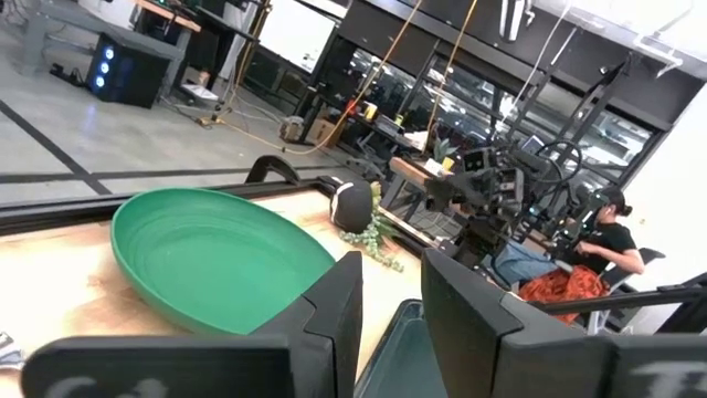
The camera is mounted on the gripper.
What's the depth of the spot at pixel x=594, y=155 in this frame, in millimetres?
about 3691 mm
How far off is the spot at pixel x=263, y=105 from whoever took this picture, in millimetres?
about 4248 mm
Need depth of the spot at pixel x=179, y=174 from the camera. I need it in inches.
about 89.1 in
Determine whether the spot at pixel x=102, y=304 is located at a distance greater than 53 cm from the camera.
no
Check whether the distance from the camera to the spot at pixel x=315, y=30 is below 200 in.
yes
